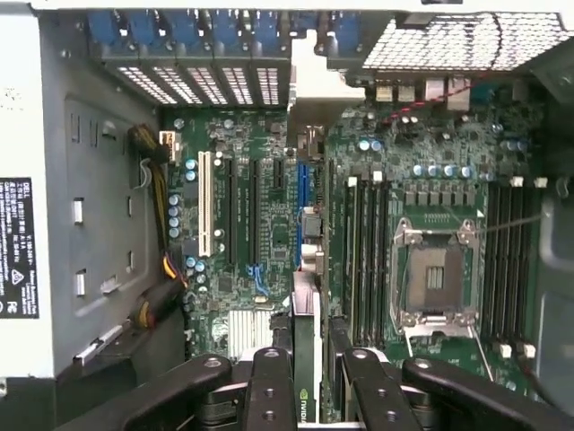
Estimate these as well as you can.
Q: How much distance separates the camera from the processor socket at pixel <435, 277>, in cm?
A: 30.6 centimetres or so.
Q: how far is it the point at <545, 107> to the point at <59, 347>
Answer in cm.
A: 38.8 centimetres
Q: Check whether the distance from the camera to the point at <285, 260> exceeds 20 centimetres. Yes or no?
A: yes
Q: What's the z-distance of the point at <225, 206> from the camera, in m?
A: It's roughly 0.299 metres from the lens.
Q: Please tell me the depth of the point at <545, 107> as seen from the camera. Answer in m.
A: Somewhere near 0.297 metres.
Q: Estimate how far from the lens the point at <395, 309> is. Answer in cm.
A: Close to 30.6 centimetres.
